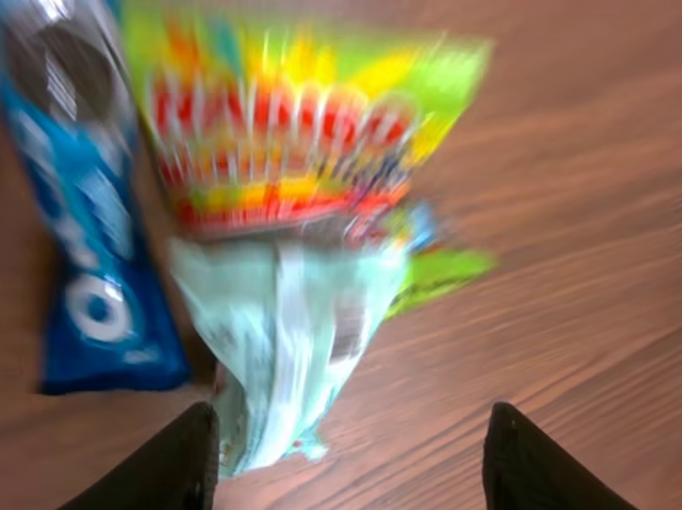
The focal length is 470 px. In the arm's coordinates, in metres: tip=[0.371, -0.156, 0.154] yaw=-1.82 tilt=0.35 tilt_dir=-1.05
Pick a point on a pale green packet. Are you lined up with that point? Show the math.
Pale green packet: pixel (288, 302)
Spot straight below the gripper: (275, 284)
Offset right in the image ≈ 0.005 m
Offset up in the image ≈ -0.008 m
Image right, in the arm's axes = (cos(yaw), sin(yaw)) = (cos(-1.82), sin(-1.82)) = (-0.247, -0.969)
Image up, in the arm's axes = (-sin(yaw), cos(yaw)) = (0.969, -0.247)
Move = offset right × image right + offset up × image up = 0.005 × (-0.247, -0.969) + (-0.008) × (0.969, -0.247) = (-0.009, -0.003) m
Target = tip + move = (0.371, -0.156) + (-0.009, -0.003) = (0.362, -0.159) m
Length of the move = √((-0.009)² + (-0.003)²) = 0.009 m
Lined up (within 0.02 m)? 0.009 < 0.02, so yes
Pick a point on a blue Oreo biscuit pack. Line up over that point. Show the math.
Blue Oreo biscuit pack: pixel (68, 107)
Spot straight below the gripper: (275, 284)
Offset right in the image ≈ -0.076 m
Offset up in the image ≈ 0.072 m
Image right, in the arm's axes = (cos(yaw), sin(yaw)) = (cos(-1.82), sin(-1.82)) = (-0.247, -0.969)
Image up, in the arm's axes = (-sin(yaw), cos(yaw)) = (0.969, -0.247)
Move = offset right × image right + offset up × image up = -0.076 × (-0.247, -0.969) + 0.072 × (0.969, -0.247) = (0.089, 0.056) m
Target = tip + move = (0.371, -0.156) + (0.089, 0.056) = (0.460, -0.100) m
Length of the move = √(0.089² + 0.056²) = 0.105 m
Lined up to begin with (within 0.02 m)? 0.105 ≥ 0.02, so no
